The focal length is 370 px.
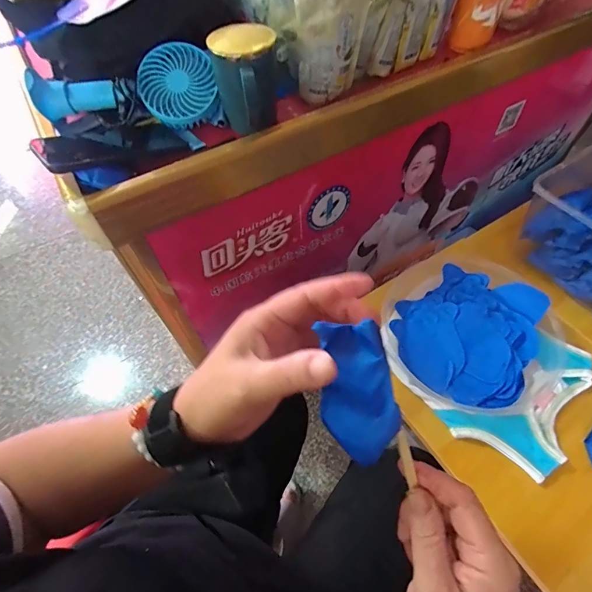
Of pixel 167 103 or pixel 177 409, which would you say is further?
pixel 167 103

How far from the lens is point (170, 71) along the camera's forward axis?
0.472 meters

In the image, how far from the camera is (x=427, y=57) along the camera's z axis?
0.568 meters

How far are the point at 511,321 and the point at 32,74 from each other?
0.682m

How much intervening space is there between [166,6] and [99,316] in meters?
0.882

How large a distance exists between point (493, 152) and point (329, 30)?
51.7 centimetres

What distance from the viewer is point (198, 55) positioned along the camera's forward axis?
477mm

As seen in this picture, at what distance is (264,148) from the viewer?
18.28 inches

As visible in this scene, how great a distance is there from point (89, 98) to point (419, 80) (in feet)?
1.454

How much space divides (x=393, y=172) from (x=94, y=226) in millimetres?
489

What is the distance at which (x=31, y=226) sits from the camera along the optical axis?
1.257 m

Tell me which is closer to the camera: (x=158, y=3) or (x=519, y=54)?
(x=158, y=3)

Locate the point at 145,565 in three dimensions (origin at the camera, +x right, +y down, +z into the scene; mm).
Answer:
(-108, 192, 263)

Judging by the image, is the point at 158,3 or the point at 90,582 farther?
the point at 158,3

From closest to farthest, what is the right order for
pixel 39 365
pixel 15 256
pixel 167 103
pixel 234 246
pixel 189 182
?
pixel 189 182, pixel 167 103, pixel 234 246, pixel 39 365, pixel 15 256

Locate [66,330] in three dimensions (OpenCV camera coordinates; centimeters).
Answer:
(-66.2, 9.9, 106.9)

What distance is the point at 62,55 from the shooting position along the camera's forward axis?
1.621ft

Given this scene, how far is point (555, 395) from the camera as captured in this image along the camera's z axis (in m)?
0.473

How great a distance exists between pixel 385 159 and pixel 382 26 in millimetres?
183

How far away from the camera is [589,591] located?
37.3 centimetres

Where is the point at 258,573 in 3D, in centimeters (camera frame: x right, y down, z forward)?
(-3.8, 28.1, 37.3)

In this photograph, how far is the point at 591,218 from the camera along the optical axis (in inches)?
19.39

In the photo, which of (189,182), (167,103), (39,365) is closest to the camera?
(189,182)
